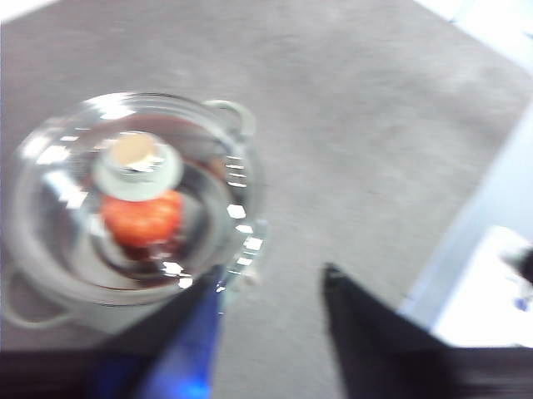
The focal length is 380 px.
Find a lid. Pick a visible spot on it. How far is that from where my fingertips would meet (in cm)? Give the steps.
Where the fingertips would meet: pixel (272, 276), depth ~ 13.3 cm
Lid: pixel (134, 194), depth ~ 33.9 cm
Ahead = object depth - fingertip depth = 33.9 - 13.3 = 20.6 cm
Right of the fingertips ~ -12.3 cm
Down from the fingertips ~ -3.1 cm
Total distance = sqrt(ahead**2 + right**2 + down**2) = sqrt(20.6**2 + (-12.3)**2 + (-3.1)**2) = 24.2 cm
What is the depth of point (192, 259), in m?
0.458
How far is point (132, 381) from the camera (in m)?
0.065
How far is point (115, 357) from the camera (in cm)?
6.0
